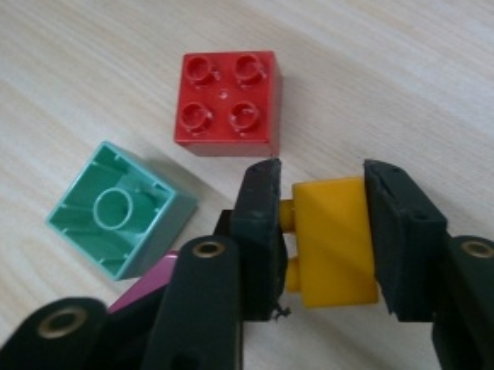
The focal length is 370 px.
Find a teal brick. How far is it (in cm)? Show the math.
Pixel: (118, 210)
Endpoints: (90, 258), (152, 170)
Apparent size = √((152 - 90)² + (258 - 170)²) = 108 px
Real size ≈ 3.3 cm
Depth = focal length × real size / apparent size = 370 × 3.3 / 108 = 11.3 cm
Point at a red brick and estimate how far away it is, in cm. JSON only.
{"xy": [225, 103], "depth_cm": 11.9}
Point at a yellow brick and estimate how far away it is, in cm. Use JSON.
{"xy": [331, 237], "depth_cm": 9.1}
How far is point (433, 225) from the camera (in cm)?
7.0
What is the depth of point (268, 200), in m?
0.080
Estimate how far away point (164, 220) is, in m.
0.114
